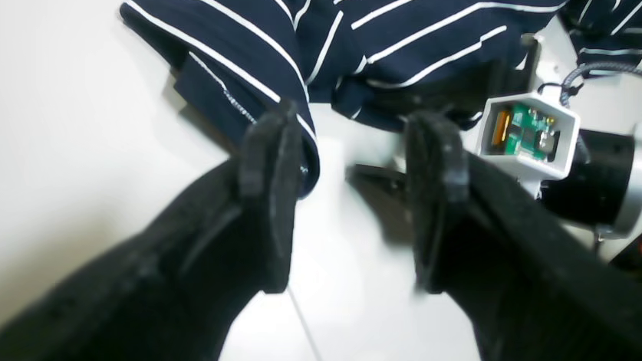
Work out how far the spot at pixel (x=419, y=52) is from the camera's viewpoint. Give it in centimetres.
about 29.4 centimetres
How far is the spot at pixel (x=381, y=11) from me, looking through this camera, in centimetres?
about 29.5 centimetres
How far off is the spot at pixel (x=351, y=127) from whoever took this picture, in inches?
about 11.6 inches
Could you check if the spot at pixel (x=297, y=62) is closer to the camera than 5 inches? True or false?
false
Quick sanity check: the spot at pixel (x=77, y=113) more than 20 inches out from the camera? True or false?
false
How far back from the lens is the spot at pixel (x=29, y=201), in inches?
about 8.8 inches
